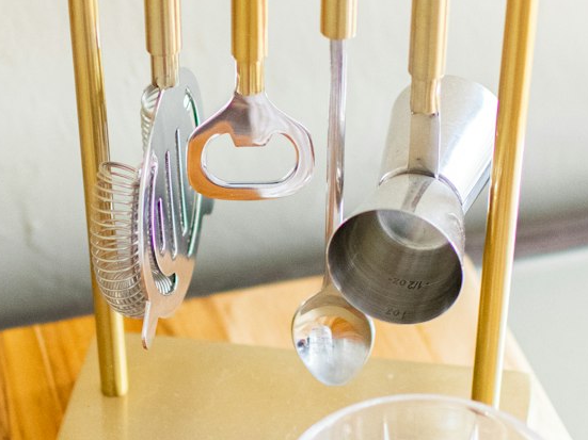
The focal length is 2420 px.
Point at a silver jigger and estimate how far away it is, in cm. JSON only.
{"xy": [416, 213], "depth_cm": 70.8}
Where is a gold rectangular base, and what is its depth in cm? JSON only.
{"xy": [218, 422], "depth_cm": 79.6}
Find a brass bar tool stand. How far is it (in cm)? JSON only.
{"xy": [233, 384], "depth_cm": 80.9}
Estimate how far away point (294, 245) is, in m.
1.003
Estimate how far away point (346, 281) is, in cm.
75.2
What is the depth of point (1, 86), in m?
0.923
